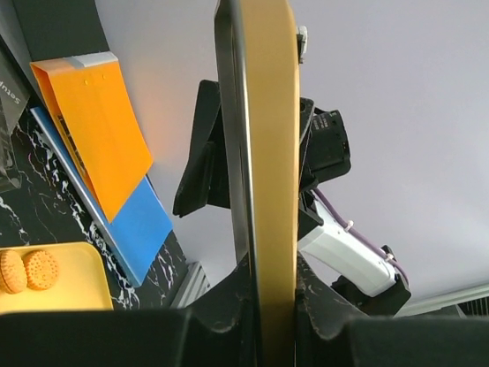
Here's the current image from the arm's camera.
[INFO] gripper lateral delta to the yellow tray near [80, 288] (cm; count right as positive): -28.1
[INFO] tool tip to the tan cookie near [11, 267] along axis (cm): 10.5
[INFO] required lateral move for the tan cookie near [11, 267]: left
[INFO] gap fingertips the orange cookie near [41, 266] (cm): 39.6
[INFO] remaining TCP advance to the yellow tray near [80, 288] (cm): 13.9
